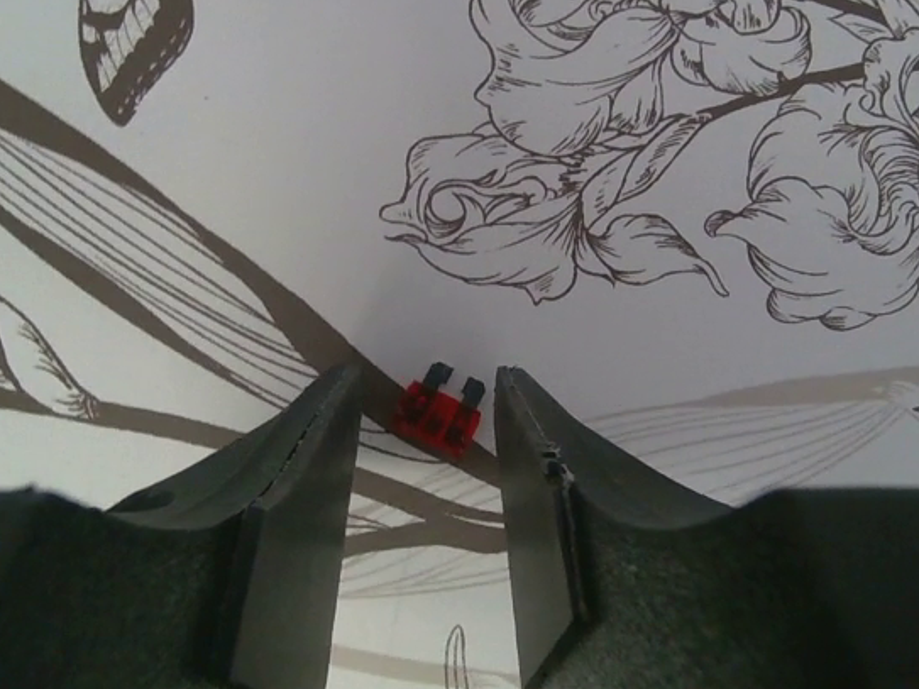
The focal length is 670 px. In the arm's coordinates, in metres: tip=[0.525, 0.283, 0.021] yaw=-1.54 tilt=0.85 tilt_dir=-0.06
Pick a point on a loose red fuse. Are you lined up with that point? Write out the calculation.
Loose red fuse: at (440, 408)
Where the gripper would land, going straight down: (410, 378)
Offset right in the picture ~ 0.008 m
Offset up in the picture ~ -0.007 m
Picture right, in the arm's axes = (cos(yaw), sin(yaw)) = (cos(-1.54), sin(-1.54)) = (0.031, -1.000)
Picture up, in the arm's axes = (-sin(yaw), cos(yaw)) = (1.000, 0.031)
Move = offset right * picture right + offset up * picture up = 0.008 * (0.031, -1.000) + (-0.007) * (1.000, 0.031) = (-0.007, -0.008) m
Goal = tip + move = (0.525, 0.283) + (-0.007, -0.008) = (0.518, 0.275) m
Length of the move = sqrt((-0.007)**2 + (-0.008)**2) = 0.011 m
Lined up (within 0.02 m)? 0.011 < 0.02, so yes
